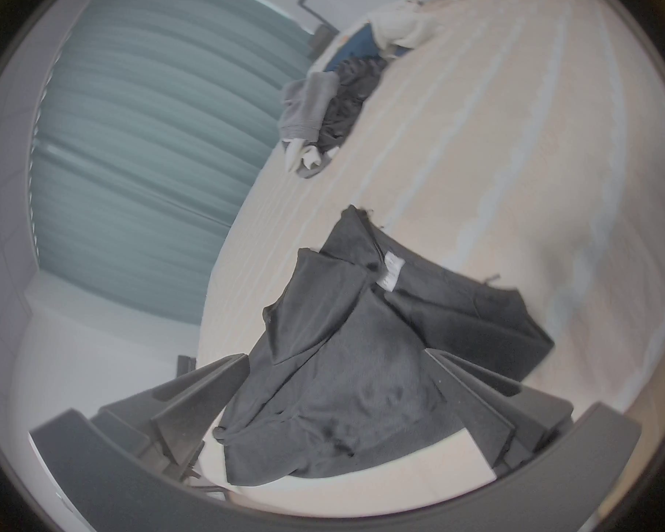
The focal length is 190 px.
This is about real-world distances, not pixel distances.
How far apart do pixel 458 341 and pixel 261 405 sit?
0.279 meters

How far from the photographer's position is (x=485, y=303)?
95 millimetres

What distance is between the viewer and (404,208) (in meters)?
0.170

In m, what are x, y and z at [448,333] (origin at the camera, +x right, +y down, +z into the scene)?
(0.073, 0.043, 0.105)

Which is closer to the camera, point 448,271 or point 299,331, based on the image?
point 448,271

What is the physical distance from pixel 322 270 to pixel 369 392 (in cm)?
13.1

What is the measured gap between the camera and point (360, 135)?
0.912ft

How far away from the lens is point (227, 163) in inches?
49.84

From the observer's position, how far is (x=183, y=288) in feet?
5.942

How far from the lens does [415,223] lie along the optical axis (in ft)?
0.514

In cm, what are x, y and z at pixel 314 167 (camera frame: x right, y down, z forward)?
(-3.4, -19.0, 34.1)

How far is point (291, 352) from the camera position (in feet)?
0.674

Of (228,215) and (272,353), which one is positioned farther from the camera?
(228,215)

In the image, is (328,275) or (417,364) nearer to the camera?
(417,364)

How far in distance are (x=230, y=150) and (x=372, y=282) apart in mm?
1609

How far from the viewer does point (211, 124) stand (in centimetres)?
103.5

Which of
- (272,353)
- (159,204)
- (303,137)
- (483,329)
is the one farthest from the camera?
(159,204)

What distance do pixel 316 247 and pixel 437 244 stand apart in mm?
169

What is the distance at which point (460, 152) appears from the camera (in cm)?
13.6

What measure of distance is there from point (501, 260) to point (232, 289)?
68.1 cm

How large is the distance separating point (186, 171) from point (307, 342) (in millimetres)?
1713

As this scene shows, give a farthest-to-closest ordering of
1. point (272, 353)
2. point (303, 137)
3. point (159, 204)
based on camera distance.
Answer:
point (159, 204) → point (303, 137) → point (272, 353)

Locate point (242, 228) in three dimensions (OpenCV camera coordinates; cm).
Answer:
(-42.3, -17.7, 83.5)
